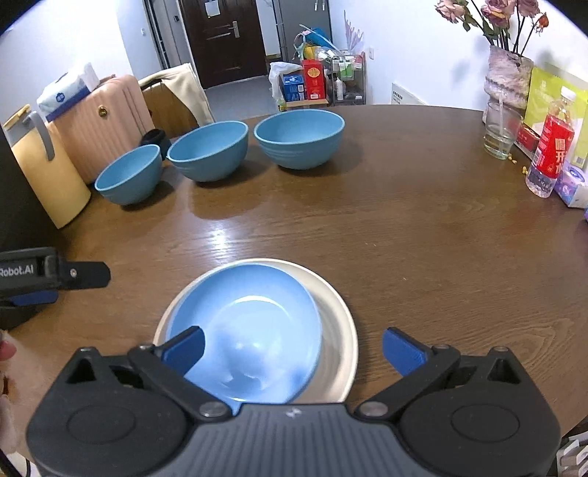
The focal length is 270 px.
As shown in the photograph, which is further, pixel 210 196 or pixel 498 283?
pixel 210 196

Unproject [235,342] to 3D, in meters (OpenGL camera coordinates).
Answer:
(-0.061, -0.078, -0.266)

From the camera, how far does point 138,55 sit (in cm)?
189.2

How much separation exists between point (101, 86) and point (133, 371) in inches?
26.53

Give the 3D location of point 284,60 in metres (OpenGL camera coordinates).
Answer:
(-0.123, 2.279, -2.407)

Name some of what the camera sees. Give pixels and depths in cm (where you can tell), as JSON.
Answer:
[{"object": "blue plate", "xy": [250, 323], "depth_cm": 27.5}, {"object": "big round brown table", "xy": [423, 228], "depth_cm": 34.2}, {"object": "big bowl", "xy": [300, 138]}, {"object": "white plate", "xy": [338, 341], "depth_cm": 24.5}, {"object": "small bowl", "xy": [129, 173]}]

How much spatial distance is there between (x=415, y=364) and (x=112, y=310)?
0.377m

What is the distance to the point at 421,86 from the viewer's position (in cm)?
100.1

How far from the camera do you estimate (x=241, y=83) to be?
379.7 centimetres

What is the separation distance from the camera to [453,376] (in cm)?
7.6

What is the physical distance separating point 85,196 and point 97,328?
420 millimetres

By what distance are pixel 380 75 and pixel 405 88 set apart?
15.69 inches

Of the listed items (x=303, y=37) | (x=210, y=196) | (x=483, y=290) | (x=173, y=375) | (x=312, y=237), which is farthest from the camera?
(x=303, y=37)

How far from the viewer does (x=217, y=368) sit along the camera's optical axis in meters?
0.250

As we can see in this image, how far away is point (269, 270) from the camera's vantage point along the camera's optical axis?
0.269 metres

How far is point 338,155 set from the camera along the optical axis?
474mm

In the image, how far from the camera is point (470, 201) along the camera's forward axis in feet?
1.195

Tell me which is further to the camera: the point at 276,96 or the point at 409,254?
the point at 276,96
